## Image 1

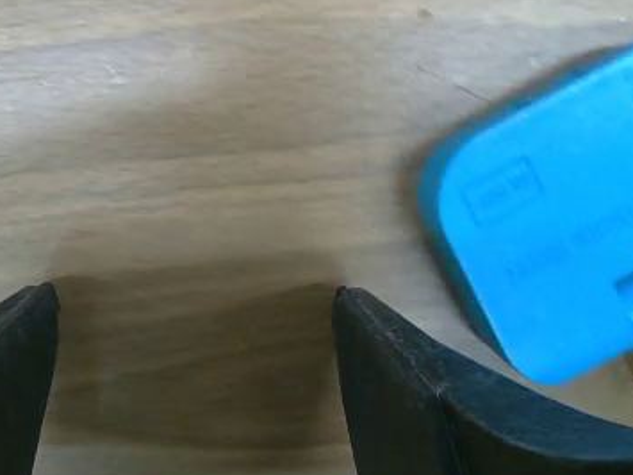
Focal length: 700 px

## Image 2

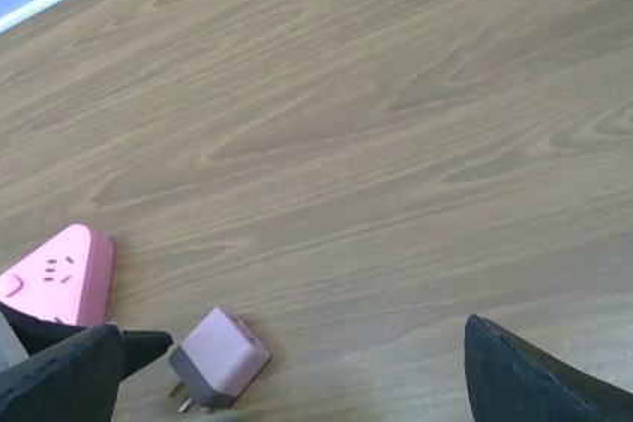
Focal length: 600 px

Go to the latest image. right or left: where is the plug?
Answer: Left.
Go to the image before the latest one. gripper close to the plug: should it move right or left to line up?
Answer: Right.
